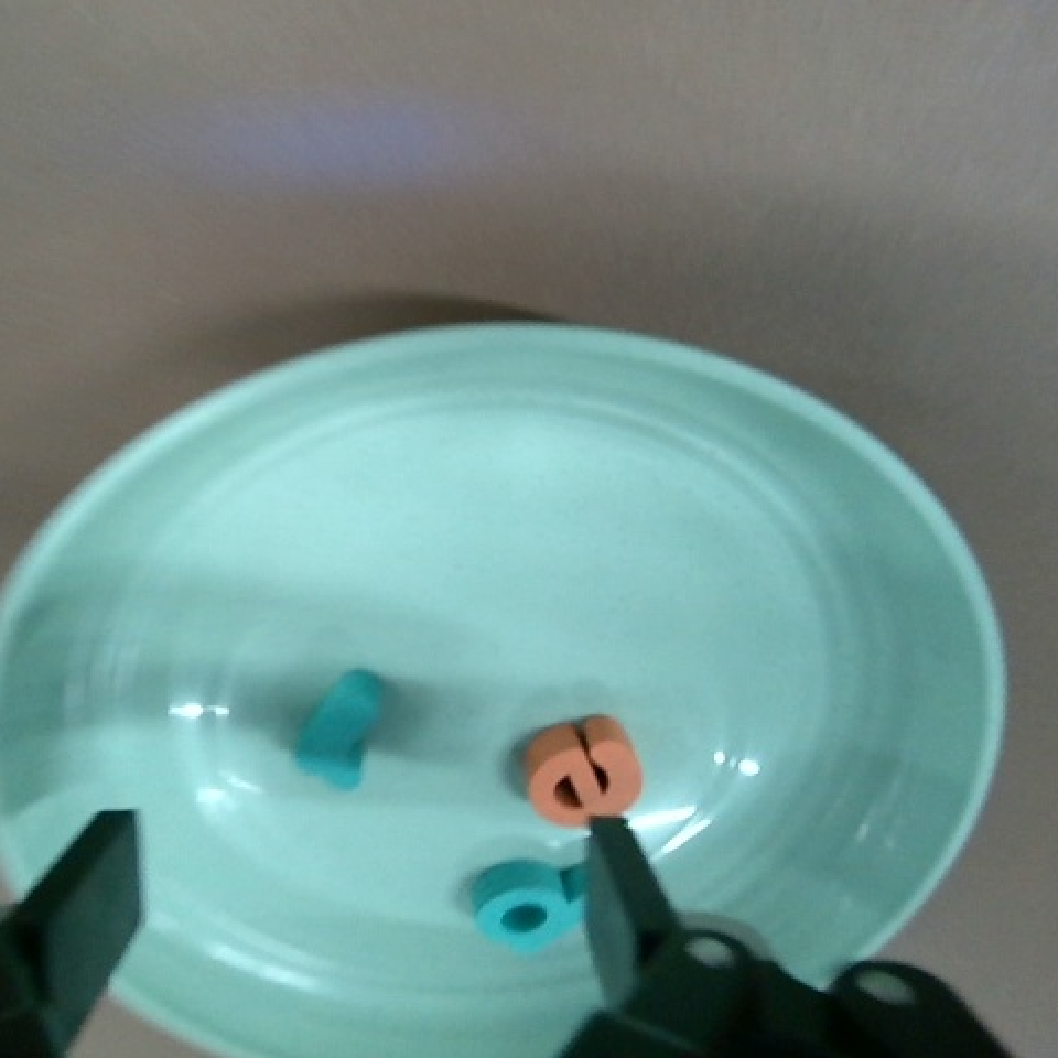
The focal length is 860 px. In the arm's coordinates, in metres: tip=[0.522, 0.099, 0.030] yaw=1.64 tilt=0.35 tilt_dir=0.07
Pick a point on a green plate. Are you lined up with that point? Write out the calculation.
Green plate: at (818, 574)
Where the gripper would land: (375, 753)
Gap right in the picture ~ 0.088 m
Gap up in the picture ~ 0.044 m
Picture right, in the arm's axes = (cos(yaw), sin(yaw)) = (cos(1.64), sin(1.64)) = (-0.069, 0.998)
Picture up, in the arm's axes = (-sin(yaw), cos(yaw)) = (-0.998, -0.069)
Move = gap right * picture right + gap up * picture up = 0.088 * (-0.069, 0.998) + 0.044 * (-0.998, -0.069) = (-0.050, 0.085) m
Goal = tip + move = (0.522, 0.099) + (-0.050, 0.085) = (0.472, 0.184) m
Length of the move = sqrt((-0.050)**2 + 0.085**2) = 0.099 m
Lined up (within 0.02 m)? 0.099 >= 0.02, so no
